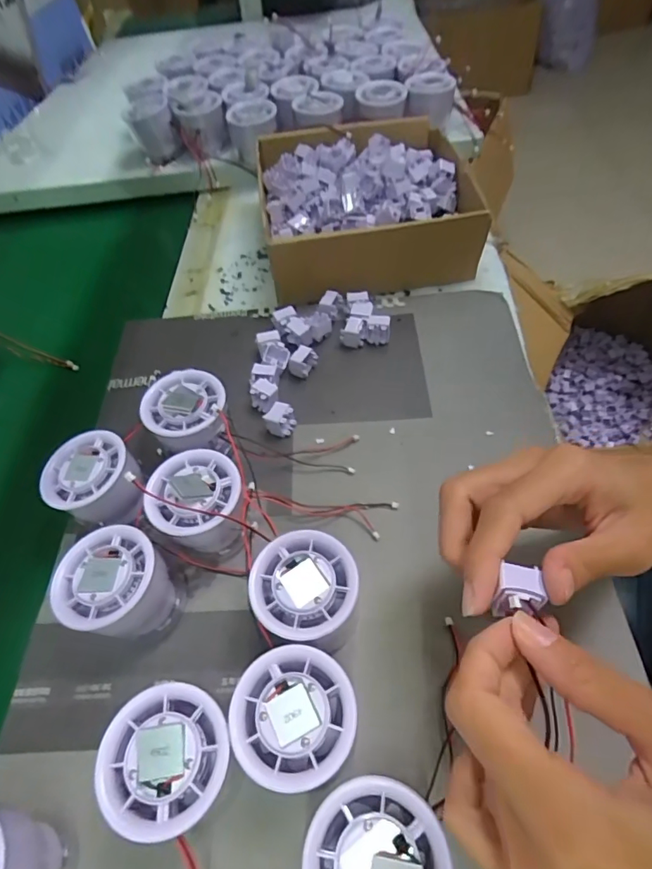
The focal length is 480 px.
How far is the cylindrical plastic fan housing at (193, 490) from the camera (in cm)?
31.0
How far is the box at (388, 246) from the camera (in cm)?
50.3
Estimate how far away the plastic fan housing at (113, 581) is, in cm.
28.6
